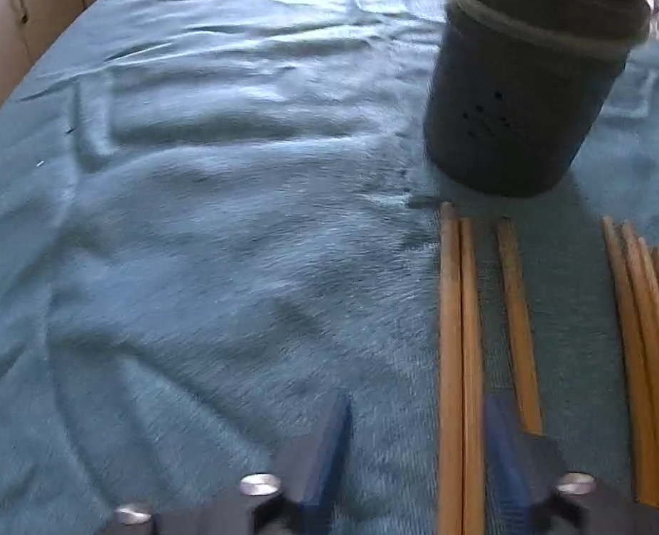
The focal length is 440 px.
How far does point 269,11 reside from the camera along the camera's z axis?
298 mm

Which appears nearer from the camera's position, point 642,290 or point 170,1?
point 642,290

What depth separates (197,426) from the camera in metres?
0.135

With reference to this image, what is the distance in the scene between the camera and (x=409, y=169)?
0.634 ft

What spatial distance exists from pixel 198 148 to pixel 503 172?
0.478 feet

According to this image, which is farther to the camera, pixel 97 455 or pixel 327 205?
pixel 327 205

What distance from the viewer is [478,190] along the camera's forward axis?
0.609 feet

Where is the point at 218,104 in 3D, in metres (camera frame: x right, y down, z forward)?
(-0.065, -0.090, 0.229)

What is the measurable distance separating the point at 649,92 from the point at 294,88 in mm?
253

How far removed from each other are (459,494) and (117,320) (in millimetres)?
138

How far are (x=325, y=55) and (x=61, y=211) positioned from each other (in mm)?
178

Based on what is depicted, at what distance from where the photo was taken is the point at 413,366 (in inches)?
5.66

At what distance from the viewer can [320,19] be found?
28.5 cm

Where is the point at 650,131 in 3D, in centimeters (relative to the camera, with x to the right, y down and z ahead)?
(19.9, -9.3, 21.5)

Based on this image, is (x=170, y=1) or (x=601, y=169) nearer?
(x=601, y=169)

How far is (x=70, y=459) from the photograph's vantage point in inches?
5.04

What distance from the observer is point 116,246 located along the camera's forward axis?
178 mm

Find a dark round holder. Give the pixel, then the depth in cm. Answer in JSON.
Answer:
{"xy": [522, 99], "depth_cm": 14.0}
